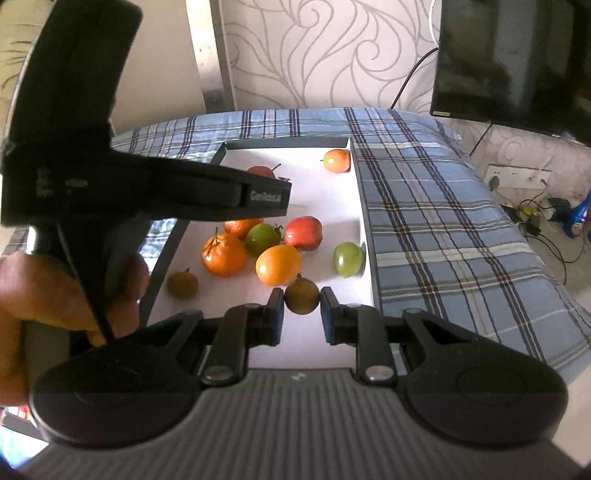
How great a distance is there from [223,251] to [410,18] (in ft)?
1.98

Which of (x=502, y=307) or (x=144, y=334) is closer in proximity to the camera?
(x=144, y=334)

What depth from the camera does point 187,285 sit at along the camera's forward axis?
0.21 m

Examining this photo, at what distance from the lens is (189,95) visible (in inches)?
20.79

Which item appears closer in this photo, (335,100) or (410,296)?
(410,296)

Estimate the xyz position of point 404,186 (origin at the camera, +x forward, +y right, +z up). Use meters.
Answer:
(0.323, 0.131, 0.050)

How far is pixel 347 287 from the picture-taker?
0.22m

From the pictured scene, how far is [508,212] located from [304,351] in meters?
0.96

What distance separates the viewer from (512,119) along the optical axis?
50.1 cm

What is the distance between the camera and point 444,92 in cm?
48.2

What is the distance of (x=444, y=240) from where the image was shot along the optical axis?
0.844ft

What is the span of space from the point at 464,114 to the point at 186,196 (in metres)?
0.65

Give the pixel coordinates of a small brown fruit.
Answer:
(302, 295)

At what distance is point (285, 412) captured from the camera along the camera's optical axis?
0.04m

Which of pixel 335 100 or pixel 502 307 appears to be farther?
pixel 335 100

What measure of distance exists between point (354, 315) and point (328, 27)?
0.59m

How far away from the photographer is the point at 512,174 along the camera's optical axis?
0.70 m

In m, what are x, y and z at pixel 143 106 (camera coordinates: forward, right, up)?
(0.534, -0.374, 0.289)
